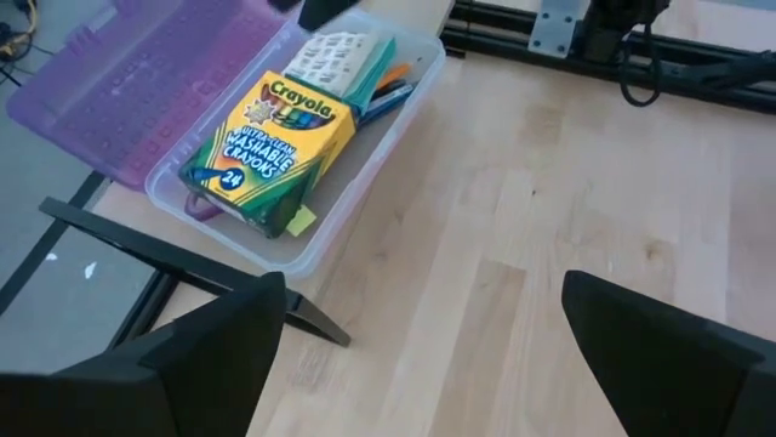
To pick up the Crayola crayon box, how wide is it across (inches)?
3.0 in
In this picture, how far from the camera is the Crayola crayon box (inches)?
9.7 in
